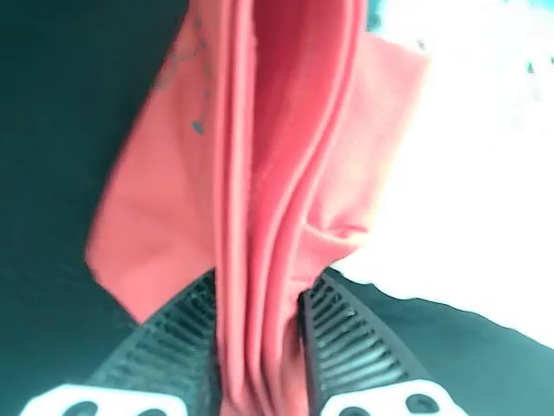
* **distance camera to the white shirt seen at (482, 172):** 20 centimetres
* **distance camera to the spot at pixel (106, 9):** 21 centimetres
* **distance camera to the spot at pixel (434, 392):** 8 centimetres
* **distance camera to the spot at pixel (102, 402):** 8 centimetres
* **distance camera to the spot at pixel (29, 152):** 21 centimetres
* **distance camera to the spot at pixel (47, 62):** 21 centimetres
